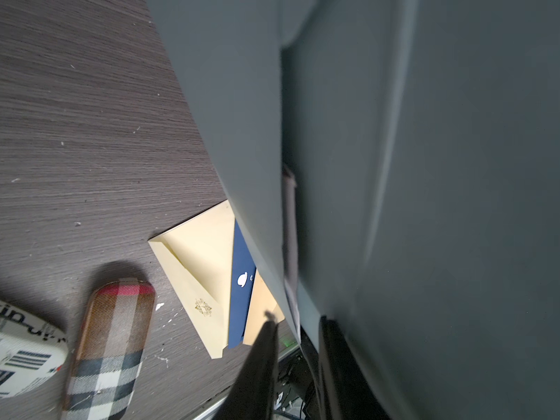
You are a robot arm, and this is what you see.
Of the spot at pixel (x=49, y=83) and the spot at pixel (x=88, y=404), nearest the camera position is the spot at pixel (x=49, y=83).
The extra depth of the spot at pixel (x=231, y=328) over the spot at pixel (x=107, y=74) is 16.3 centimetres.
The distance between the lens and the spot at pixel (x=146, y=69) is 24.4 centimetres.
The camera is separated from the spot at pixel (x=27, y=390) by 22.8 centimetres.
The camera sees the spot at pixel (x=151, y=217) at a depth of 28.1 centimetres.
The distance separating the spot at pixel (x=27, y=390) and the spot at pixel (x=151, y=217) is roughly 16.7 centimetres.
